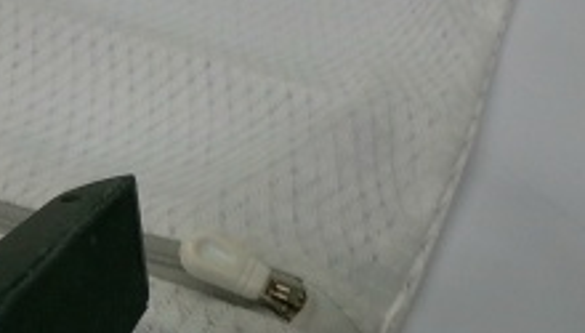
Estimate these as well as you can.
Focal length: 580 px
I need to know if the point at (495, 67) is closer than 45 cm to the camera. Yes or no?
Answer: Yes
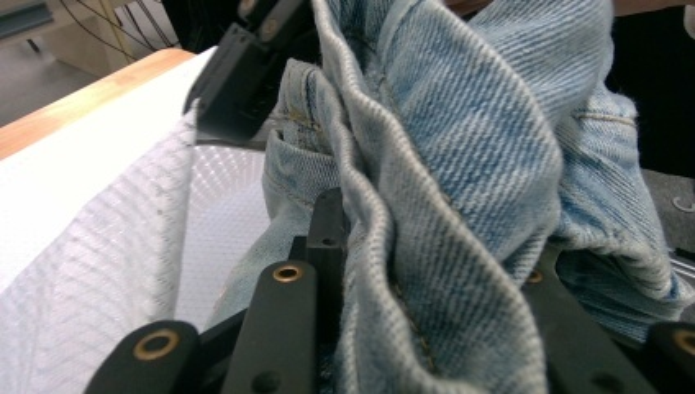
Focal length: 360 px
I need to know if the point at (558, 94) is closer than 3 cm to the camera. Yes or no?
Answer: No
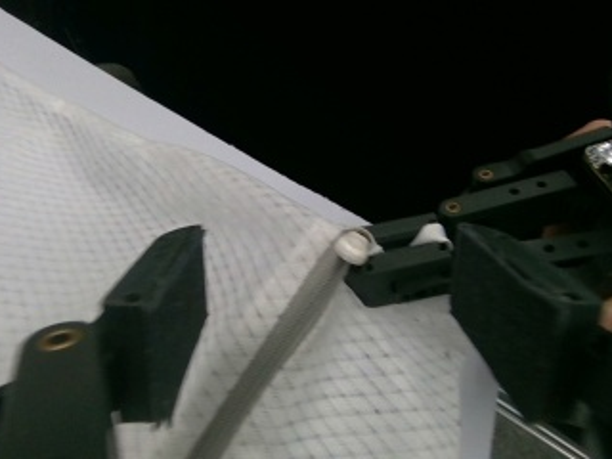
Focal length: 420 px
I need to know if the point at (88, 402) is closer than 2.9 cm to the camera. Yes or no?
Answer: No
